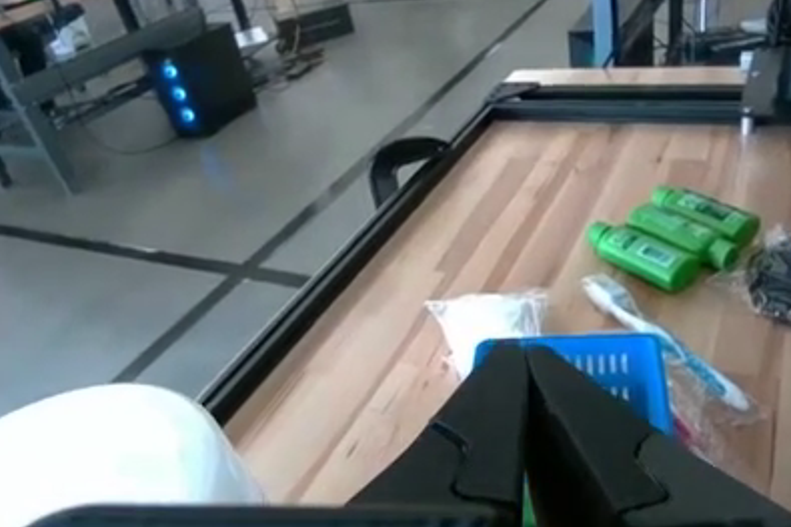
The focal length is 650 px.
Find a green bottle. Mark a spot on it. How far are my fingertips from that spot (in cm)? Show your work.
Where the fingertips would meet: at (521, 386), depth ≈ 11.0 cm
Green bottle: at (667, 267), depth ≈ 50.9 cm
Ahead = object depth - fingertip depth = 50.9 - 11.0 = 39.9 cm
Right of the fingertips ≈ 15.2 cm
Down from the fingertips ≈ -2.3 cm
Straight-line distance = √(ahead² + right² + down²) = √(39.9² + 15.2² + (-2.3)²) = 42.8 cm
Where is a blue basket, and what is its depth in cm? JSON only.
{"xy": [619, 357], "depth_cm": 40.9}
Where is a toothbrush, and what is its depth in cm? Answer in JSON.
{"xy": [609, 295], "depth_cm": 50.8}
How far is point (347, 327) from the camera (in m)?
0.56
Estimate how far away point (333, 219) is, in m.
2.73
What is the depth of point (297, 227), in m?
2.73
